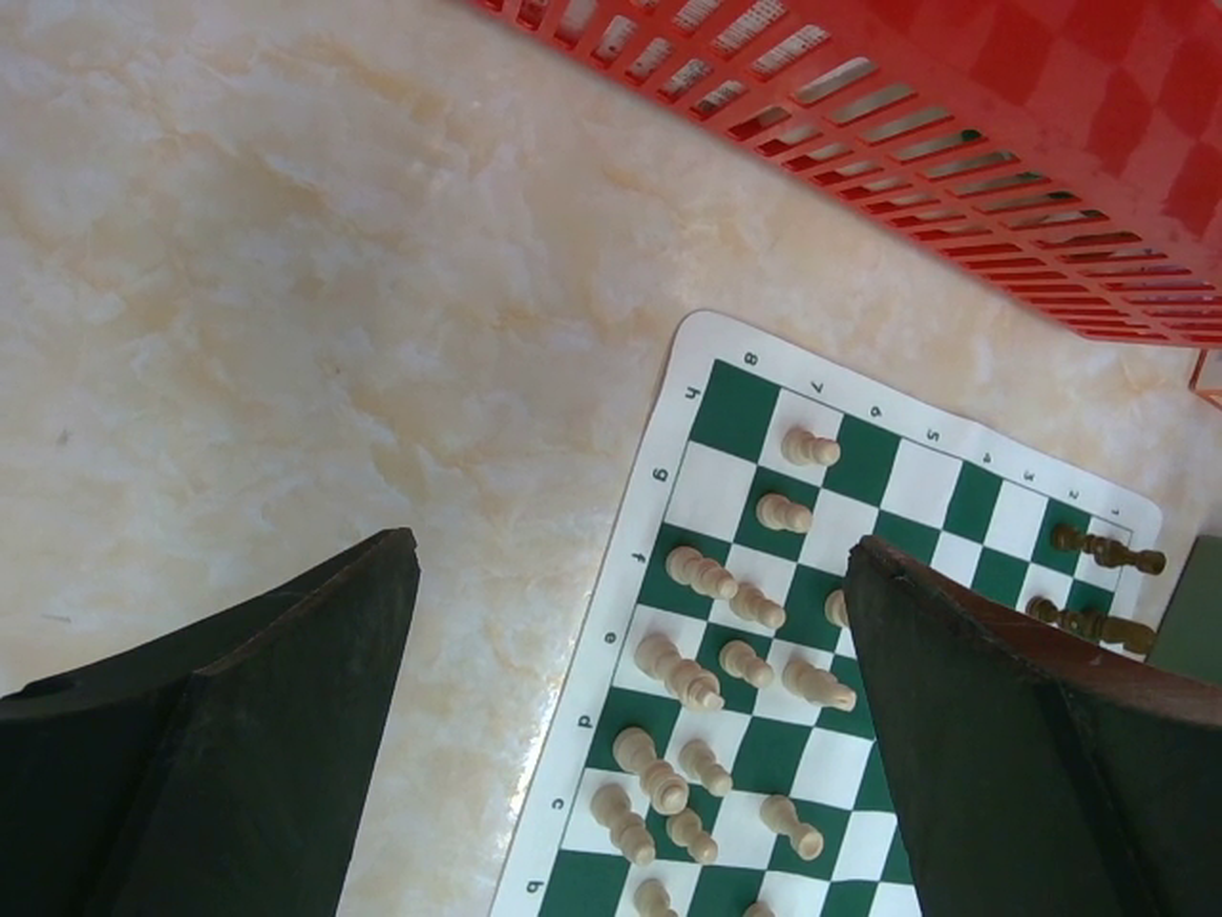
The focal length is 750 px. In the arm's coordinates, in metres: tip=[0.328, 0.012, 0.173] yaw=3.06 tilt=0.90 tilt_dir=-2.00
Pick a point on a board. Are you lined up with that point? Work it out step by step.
Board: at (927, 478)
Spot straight below the gripper: (476, 492)
Error right in the image ≈ 0.225 m
Error up in the image ≈ -0.002 m
Image right, in the arm's axes = (cos(yaw), sin(yaw)) = (cos(3.06), sin(3.06)) = (-0.997, 0.082)
Image up, in the arm's axes = (-sin(yaw), cos(yaw)) = (-0.082, -0.997)
Move = error right × image right + error up × image up = 0.225 × (-0.997, 0.082) + (-0.002) × (-0.082, -0.997) = (-0.224, 0.020) m
Goal = tip + move = (0.328, 0.012) + (-0.224, 0.020) = (0.104, 0.032) m
Distance to move = √((-0.224)² + 0.020²) = 0.225 m
Lined up (within 0.02 m)? 0.225 ≥ 0.02, so no
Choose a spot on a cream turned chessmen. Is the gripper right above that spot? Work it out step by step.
Cream turned chessmen: at (634, 753)
Spot straight below the gripper: (476, 492)
Error right in the image ≈ 0.063 m
Error up in the image ≈ -0.113 m
Image right, in the arm's axes = (cos(yaw), sin(yaw)) = (cos(3.06), sin(3.06)) = (-0.997, 0.082)
Image up, in the arm's axes = (-sin(yaw), cos(yaw)) = (-0.082, -0.997)
Move = error right × image right + error up × image up = 0.063 × (-0.997, 0.082) + (-0.113) × (-0.082, -0.997) = (-0.054, 0.118) m
Goal = tip + move = (0.328, 0.012) + (-0.054, 0.118) = (0.274, 0.130) m
Distance to move = √((-0.054)² + 0.118²) = 0.130 m
Lined up (within 0.02 m)? 0.130 ≥ 0.02, so no
